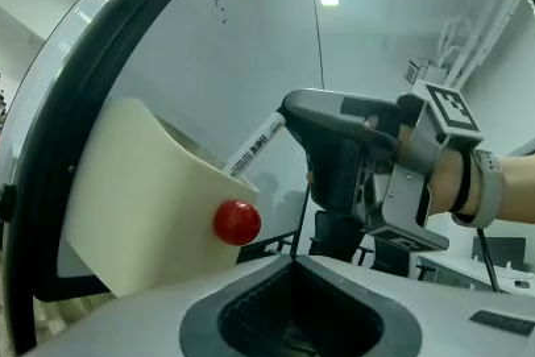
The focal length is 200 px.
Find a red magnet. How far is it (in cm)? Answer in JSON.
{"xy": [236, 224], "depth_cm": 12.2}
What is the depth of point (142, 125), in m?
0.095
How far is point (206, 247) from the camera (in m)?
0.118
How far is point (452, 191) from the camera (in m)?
0.143
